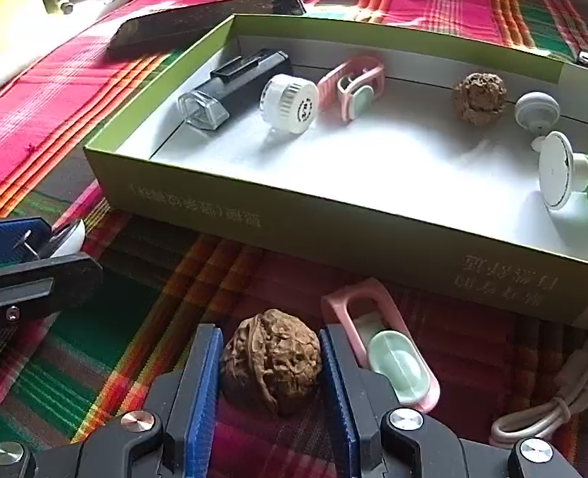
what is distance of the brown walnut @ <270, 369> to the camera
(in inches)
4.1 in

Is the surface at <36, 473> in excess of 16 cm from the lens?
no

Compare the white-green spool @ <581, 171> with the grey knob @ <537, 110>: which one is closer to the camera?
the white-green spool

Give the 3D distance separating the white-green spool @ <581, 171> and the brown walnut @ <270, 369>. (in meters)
0.148 m

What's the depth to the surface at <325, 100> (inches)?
8.7 in

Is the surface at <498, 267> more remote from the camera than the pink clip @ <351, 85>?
no

